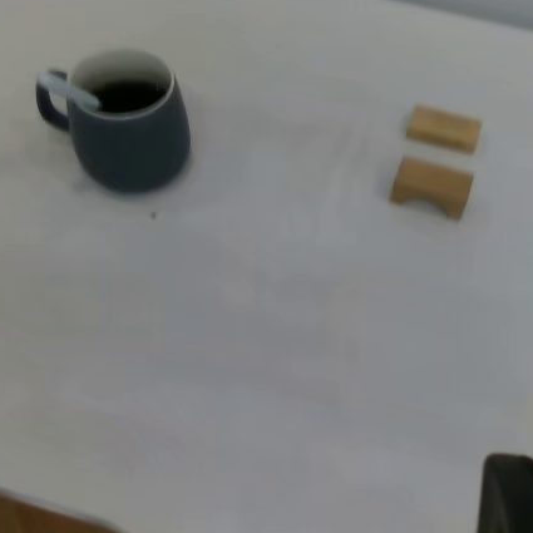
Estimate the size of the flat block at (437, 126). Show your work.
Physical span ≈ 6.3 cm
Endpoints: (408, 119), (478, 138)
Span in pixels = sqrt((478 - 408)^2 + (138 - 119)^2) = 73 px
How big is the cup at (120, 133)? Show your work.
Physical span ≈ 11.0 cm
Endpoints: (95, 55), (139, 192)
Span in pixels = sqrt((139 - 95)^2 + (192 - 55)^2) = 144 px
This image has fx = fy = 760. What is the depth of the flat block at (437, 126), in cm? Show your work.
Distance = focal length * physical span / span in pixels = 760 * 6.3 / 73 = 65.6 cm
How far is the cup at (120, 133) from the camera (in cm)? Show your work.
Distance = focal length * physical span / span in pixels = 760 * 11.0 / 144 = 58.1 cm
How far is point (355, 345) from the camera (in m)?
0.560
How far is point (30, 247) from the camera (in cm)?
59.4
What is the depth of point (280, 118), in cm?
67.9
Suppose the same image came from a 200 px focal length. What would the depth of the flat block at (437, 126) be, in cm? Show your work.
Distance = focal length * physical span / span in pixels = 200 * 6.3 / 73 = 17.3 cm
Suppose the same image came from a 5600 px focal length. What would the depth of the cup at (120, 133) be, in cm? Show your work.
Distance = focal length * physical span / span in pixels = 5600 * 11.0 / 144 = 427.8 cm
